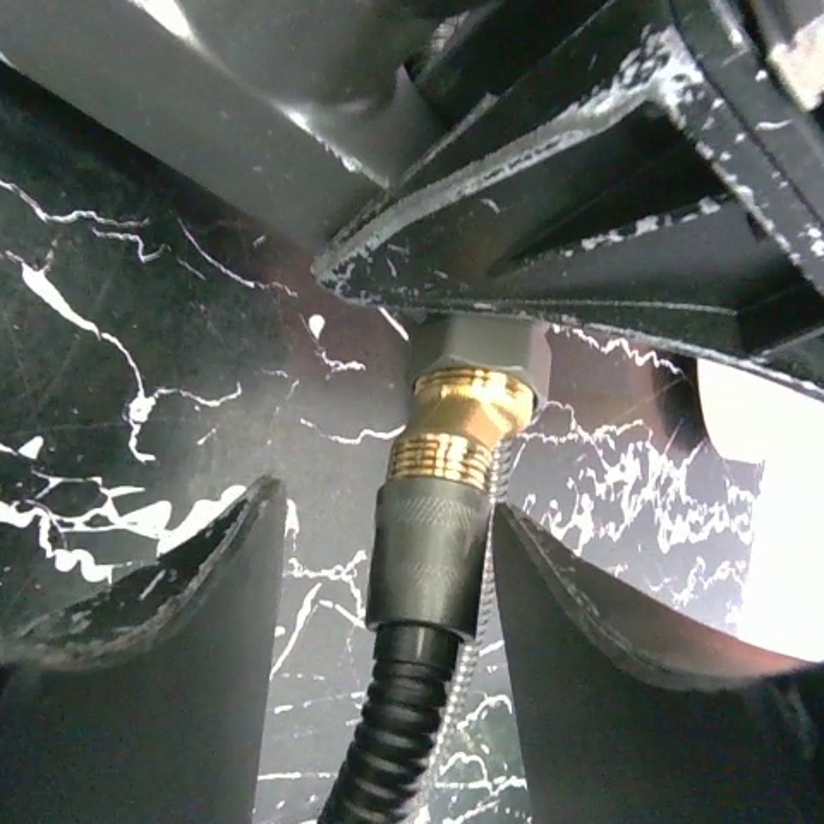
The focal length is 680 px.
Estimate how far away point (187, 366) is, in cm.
16.6
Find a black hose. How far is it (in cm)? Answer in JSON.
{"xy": [385, 763], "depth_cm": 10.7}
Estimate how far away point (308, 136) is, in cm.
11.2
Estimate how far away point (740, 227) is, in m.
0.104
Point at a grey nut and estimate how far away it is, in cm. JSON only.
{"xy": [481, 342], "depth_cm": 13.8}
